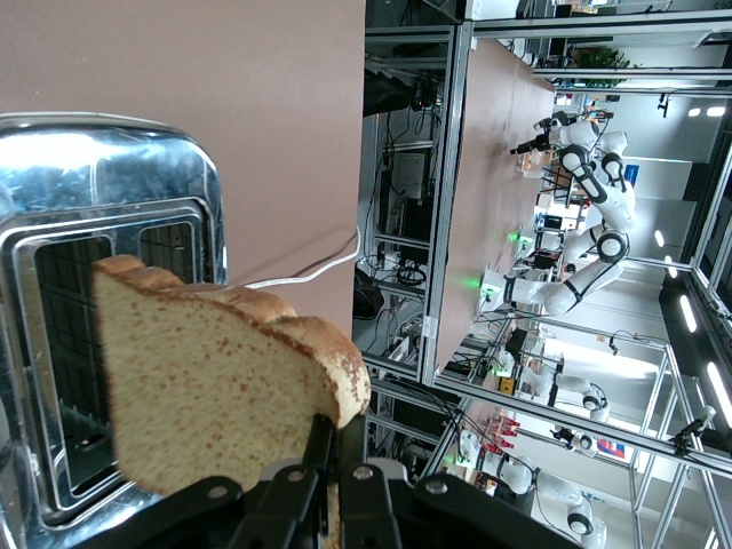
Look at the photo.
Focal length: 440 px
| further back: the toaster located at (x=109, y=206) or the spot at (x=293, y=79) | the spot at (x=293, y=79) |
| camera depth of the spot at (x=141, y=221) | 23.7 cm |
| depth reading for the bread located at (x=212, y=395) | 17.8 cm |
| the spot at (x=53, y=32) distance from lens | 33.9 cm |
